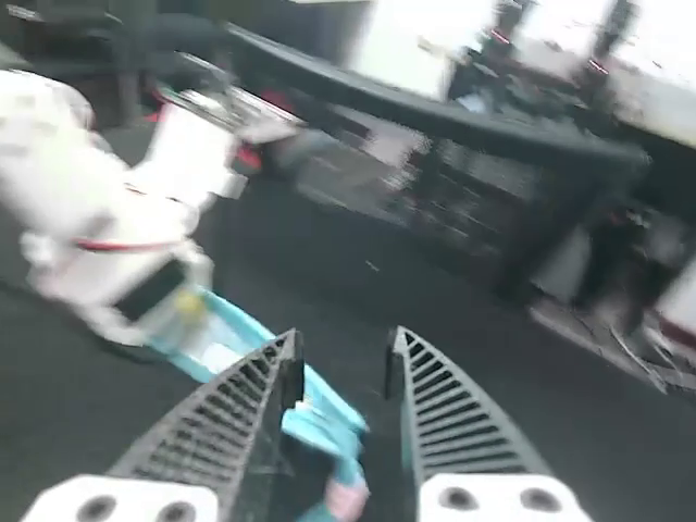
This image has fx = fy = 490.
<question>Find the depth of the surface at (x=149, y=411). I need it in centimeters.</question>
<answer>38.7 centimeters</answer>
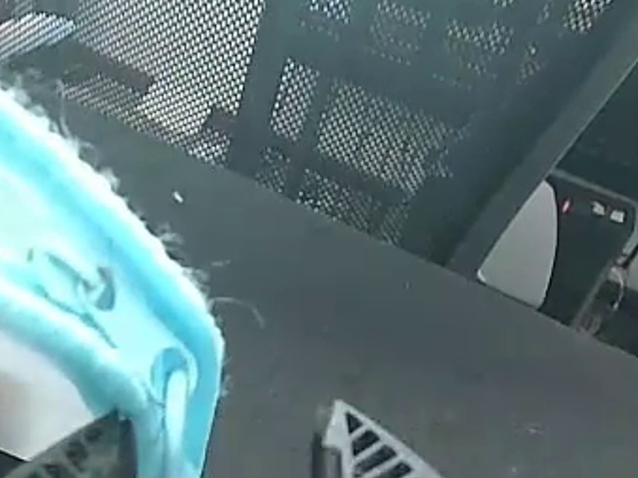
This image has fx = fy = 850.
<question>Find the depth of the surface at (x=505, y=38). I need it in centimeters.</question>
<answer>46.0 centimeters</answer>
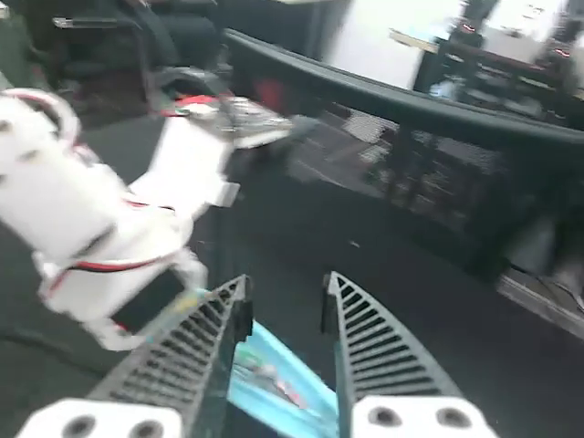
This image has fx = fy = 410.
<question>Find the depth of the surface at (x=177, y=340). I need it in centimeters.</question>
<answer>9.8 centimeters</answer>
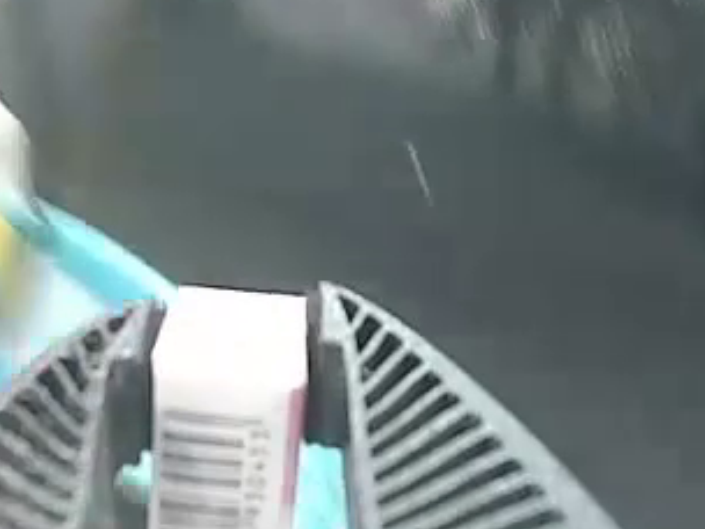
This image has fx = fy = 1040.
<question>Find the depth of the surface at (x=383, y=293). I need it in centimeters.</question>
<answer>44.3 centimeters</answer>
